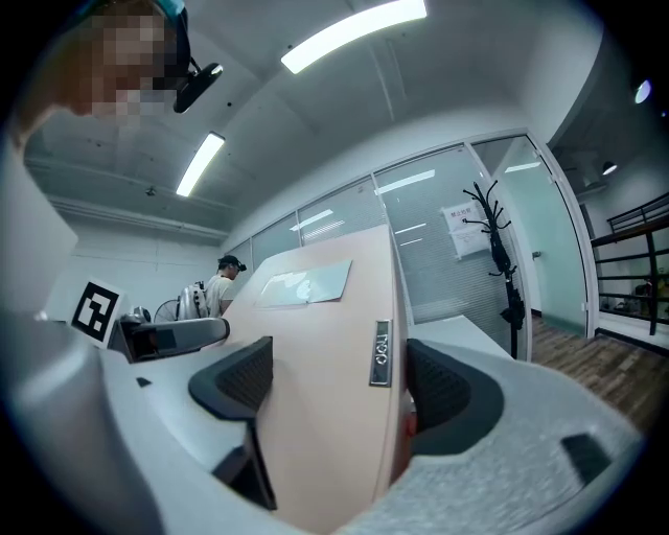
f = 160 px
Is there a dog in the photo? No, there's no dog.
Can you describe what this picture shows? A fisheye view from a gripper shows its dark jaws around a pale pinkish box-like object in a white room with glass partitions, ceiling lights and two people.
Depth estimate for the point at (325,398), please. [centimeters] 6 cm
